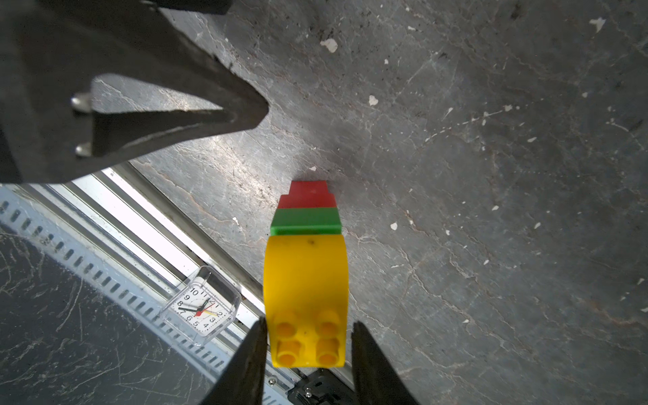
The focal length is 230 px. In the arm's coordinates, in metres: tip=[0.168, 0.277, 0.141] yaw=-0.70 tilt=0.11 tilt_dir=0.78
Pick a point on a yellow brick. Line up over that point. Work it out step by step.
Yellow brick: at (307, 265)
Going straight down, the gripper lands at: (313, 333)
Error right in the picture ~ -0.003 m
Error up in the picture ~ 0.025 m
Picture right, in the arm's axes = (cos(yaw), sin(yaw)) = (cos(-0.70), sin(-0.70)) = (0.765, -0.644)
Picture up, in the arm's axes = (-sin(yaw), cos(yaw)) = (0.644, 0.765)
Move = error right * picture right + error up * picture up = -0.003 * (0.765, -0.644) + 0.025 * (0.644, 0.765) = (0.014, 0.021) m
New position = tip + move = (0.168, 0.277) + (0.014, 0.021) = (0.182, 0.298) m
Distance to move = sqrt(0.014**2 + 0.021**2) = 0.025 m
Lined up before moving (within 0.02 m)? 0.025 >= 0.02, so no
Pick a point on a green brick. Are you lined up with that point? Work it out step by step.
Green brick: at (289, 225)
Going straight down, the gripper lands at: (313, 333)
Error right in the picture ~ -0.012 m
Error up in the picture ~ 0.034 m
Picture right, in the arm's axes = (cos(yaw), sin(yaw)) = (cos(-0.70), sin(-0.70)) = (0.765, -0.644)
Picture up, in the arm's axes = (-sin(yaw), cos(yaw)) = (0.644, 0.765)
Move = error right * picture right + error up * picture up = -0.012 * (0.765, -0.644) + 0.034 * (0.644, 0.765) = (0.013, 0.034) m
New position = tip + move = (0.168, 0.277) + (0.013, 0.034) = (0.181, 0.311) m
Distance to move = sqrt(0.013**2 + 0.034**2) = 0.036 m
Lined up (within 0.02 m)? 0.036 >= 0.02, so no
